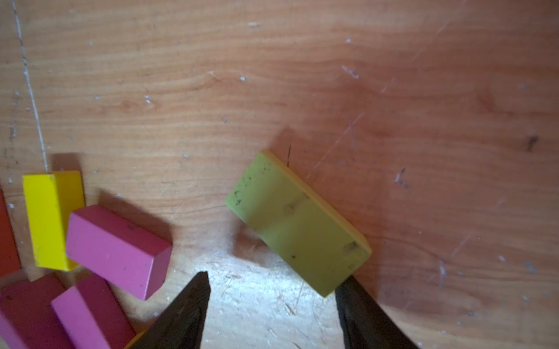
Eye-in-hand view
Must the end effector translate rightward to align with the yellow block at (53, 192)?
Nope.
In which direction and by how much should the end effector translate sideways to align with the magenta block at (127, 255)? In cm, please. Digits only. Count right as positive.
-8.3
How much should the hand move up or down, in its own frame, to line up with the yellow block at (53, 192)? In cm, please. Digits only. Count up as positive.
2.5
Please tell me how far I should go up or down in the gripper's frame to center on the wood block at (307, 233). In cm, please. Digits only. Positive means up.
2.8
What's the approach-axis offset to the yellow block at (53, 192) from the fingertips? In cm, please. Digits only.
3.7
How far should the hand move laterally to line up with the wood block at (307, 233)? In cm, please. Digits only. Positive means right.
1.4
